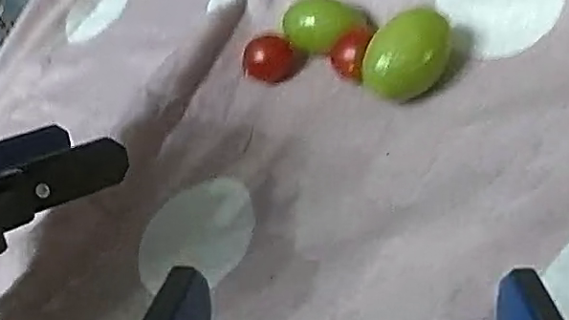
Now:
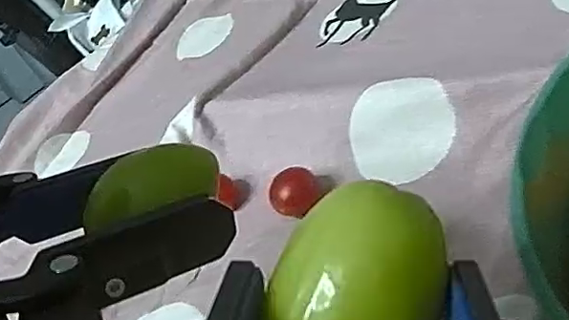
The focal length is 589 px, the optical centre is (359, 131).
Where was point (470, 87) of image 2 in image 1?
out of view
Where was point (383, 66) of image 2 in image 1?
out of view
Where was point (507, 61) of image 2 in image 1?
out of view
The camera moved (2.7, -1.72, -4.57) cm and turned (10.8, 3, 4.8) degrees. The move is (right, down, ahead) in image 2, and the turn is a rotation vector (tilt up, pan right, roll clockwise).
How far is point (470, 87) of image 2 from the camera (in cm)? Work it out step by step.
Same point in image 1: out of view, so can't triangulate
Estimated depth ≈ 32.2 cm
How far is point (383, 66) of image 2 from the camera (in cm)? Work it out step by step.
Same point in image 1: out of view, so can't triangulate
Estimated depth ≈ 41.0 cm
